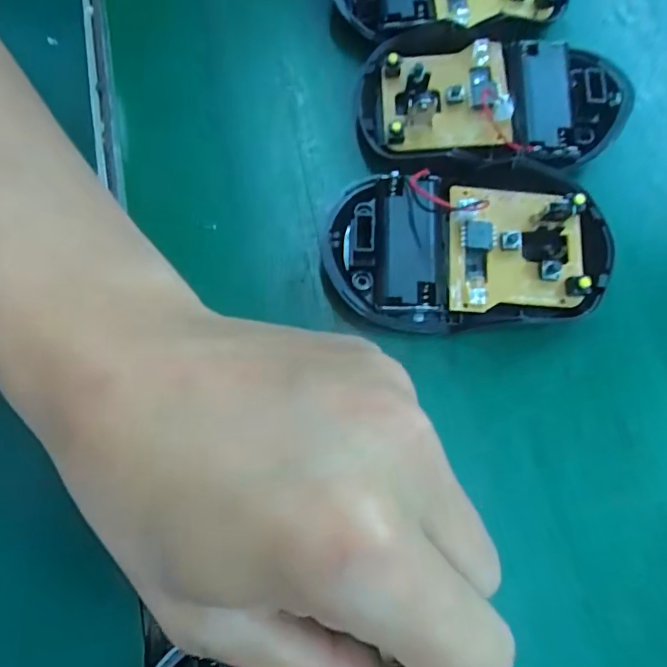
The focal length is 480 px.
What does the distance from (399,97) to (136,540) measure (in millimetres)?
174

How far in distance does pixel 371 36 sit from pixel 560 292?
12.3cm

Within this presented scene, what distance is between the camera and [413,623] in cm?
8.3

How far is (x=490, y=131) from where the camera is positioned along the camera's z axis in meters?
0.18

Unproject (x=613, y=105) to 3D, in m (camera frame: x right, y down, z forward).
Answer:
(0.104, -0.085, 0.178)

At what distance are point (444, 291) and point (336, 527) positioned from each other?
9.8 centimetres

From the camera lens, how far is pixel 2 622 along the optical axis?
147 mm

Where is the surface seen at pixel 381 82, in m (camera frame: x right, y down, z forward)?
(0.019, -0.098, 0.188)

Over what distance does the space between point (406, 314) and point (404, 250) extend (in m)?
0.02

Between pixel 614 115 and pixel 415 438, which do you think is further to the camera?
pixel 614 115

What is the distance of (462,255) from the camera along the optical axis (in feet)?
0.53

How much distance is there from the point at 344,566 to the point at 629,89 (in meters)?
0.19

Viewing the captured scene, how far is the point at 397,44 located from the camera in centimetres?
18.6

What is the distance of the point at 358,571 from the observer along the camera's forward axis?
0.08 m

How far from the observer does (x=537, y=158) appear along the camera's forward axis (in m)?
0.17

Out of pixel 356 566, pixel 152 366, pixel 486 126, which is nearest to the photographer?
pixel 356 566

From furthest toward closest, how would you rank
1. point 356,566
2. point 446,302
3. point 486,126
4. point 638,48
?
point 638,48
point 486,126
point 446,302
point 356,566

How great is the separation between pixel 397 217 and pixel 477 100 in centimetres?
5.8

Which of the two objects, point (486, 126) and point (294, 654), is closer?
point (294, 654)

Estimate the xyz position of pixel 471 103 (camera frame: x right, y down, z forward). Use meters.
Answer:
(0.052, -0.087, 0.180)

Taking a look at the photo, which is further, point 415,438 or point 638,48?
point 638,48

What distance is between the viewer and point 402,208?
0.548 feet

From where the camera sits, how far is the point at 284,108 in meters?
0.24
